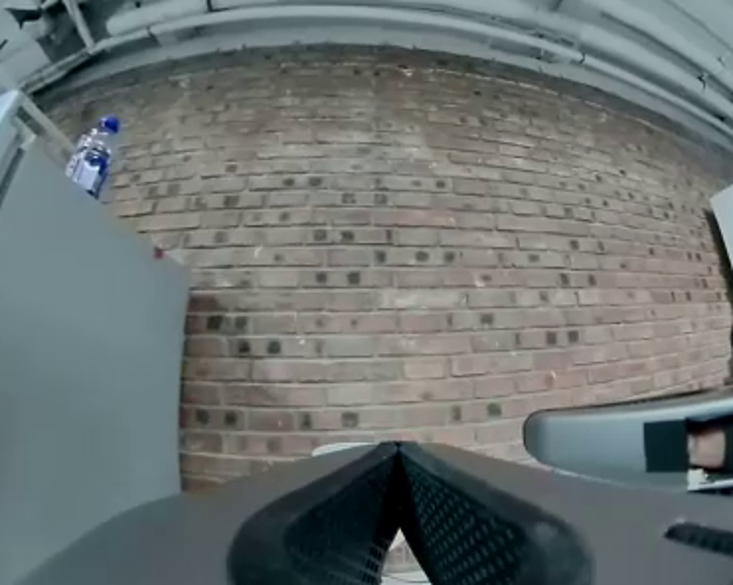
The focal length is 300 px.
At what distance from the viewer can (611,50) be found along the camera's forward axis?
0.833m

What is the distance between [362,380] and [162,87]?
1.369 meters

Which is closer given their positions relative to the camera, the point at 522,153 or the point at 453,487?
the point at 453,487

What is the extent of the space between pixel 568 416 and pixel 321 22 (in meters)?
1.517

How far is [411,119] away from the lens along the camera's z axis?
0.930m

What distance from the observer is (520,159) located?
0.904 meters

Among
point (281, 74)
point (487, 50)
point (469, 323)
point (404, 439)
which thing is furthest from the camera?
point (487, 50)

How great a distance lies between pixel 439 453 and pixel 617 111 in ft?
5.921

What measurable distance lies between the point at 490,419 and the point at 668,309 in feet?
2.701

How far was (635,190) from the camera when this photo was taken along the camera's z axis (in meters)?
0.902

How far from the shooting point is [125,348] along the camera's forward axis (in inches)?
17.97

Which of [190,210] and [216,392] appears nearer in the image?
[216,392]

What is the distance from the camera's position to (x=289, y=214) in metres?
0.819

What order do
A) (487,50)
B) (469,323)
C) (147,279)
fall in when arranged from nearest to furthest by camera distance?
(147,279) < (469,323) < (487,50)

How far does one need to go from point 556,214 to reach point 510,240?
21.9 centimetres

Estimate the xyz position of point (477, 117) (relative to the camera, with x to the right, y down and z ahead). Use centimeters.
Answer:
(39.3, -64.2, 94.8)

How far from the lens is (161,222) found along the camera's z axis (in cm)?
80.8

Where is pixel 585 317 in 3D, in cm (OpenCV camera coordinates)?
(65.8, 7.5, 75.9)

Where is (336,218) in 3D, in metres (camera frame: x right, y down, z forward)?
(-0.084, -0.207, 0.819)

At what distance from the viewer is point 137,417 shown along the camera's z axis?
46.6cm

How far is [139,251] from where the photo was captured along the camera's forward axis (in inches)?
19.50

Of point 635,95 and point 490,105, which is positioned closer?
point 490,105

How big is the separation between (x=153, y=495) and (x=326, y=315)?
555 mm
